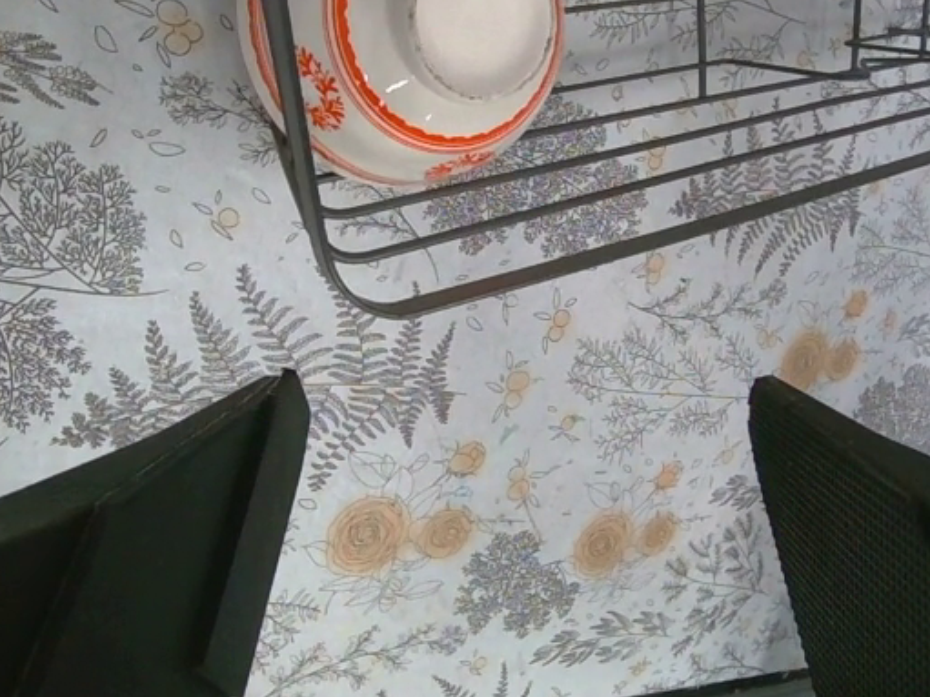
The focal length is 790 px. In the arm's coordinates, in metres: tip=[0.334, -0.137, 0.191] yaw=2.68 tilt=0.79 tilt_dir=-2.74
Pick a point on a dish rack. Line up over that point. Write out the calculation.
Dish rack: pixel (912, 57)
Going straight down, the gripper lands at: (265, 211)
Gap right in the image: about 0.387 m
Gap up in the image: about 0.052 m
Image right, in the arm's axes = (cos(yaw), sin(yaw)) = (cos(2.68), sin(2.68)) = (-0.895, 0.445)
Image up, in the arm's axes = (-sin(yaw), cos(yaw)) = (-0.445, -0.895)
Move = gap right * image right + gap up * image up = 0.387 * (-0.895, 0.445) + 0.052 * (-0.445, -0.895) = (-0.370, 0.126) m
Goal = tip + move = (0.334, -0.137) + (-0.370, 0.126) = (-0.036, -0.011) m
Distance to move = sqrt((-0.370)^2 + 0.126^2) = 0.391 m
Lined up to begin with (within 0.02 m)? 0.391 >= 0.02, so no
